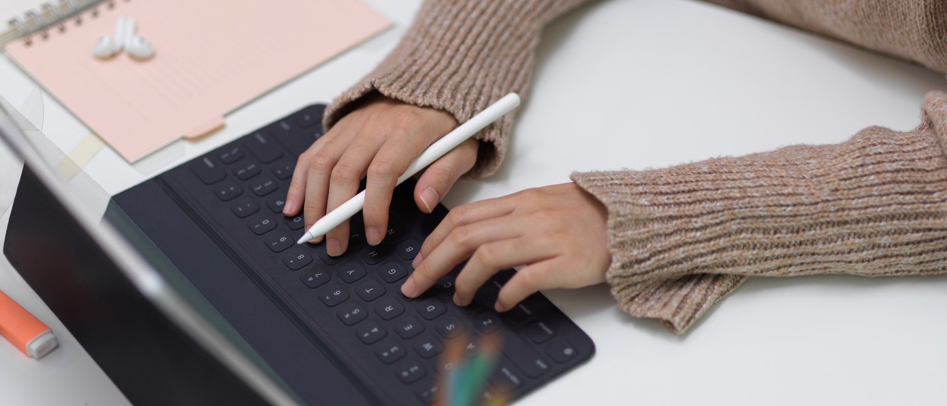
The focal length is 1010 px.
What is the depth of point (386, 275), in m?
0.548
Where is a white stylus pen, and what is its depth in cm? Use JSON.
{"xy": [417, 161], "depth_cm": 58.6}
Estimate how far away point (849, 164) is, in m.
0.549
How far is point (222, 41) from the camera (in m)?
0.700
